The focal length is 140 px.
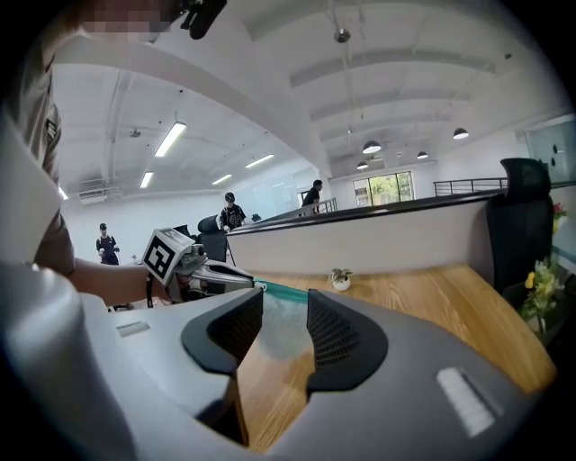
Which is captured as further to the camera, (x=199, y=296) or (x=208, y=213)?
(x=208, y=213)

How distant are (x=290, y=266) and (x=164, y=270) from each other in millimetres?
578

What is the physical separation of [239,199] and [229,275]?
6.694m

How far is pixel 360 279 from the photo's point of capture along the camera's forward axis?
0.496 meters

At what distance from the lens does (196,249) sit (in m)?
0.227

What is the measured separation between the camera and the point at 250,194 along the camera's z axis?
6159 millimetres

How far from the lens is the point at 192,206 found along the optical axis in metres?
5.524

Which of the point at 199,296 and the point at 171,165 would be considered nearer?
the point at 199,296

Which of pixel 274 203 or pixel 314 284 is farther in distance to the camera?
pixel 274 203

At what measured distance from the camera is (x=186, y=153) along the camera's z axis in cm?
380.4

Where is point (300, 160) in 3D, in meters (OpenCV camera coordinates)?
(0.525, -2.634, 5.132)

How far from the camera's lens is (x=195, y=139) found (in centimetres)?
325.6

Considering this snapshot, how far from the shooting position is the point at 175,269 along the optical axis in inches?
6.63

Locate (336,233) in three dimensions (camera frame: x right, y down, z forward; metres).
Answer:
(0.206, 0.029, 0.552)

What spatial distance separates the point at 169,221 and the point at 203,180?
261.2 centimetres

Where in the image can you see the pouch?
(283, 326)

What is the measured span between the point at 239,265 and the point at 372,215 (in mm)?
805

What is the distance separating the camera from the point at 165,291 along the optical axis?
6.37 inches
